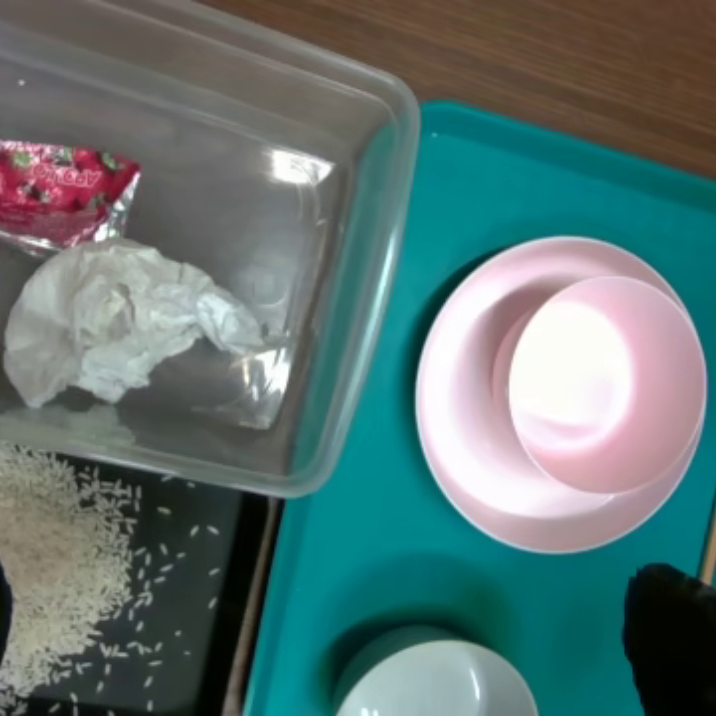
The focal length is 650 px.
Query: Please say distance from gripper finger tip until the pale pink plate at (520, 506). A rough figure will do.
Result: Distance is 0.32 meters.
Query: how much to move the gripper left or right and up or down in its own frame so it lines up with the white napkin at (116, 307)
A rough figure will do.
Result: Move the gripper 0.10 meters left and 0.04 meters down.
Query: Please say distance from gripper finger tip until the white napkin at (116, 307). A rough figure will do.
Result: Distance is 0.24 meters.
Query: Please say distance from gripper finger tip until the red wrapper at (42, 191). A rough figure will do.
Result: Distance is 0.29 meters.
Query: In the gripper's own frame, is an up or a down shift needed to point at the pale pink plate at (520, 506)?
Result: It's down in the gripper's frame.
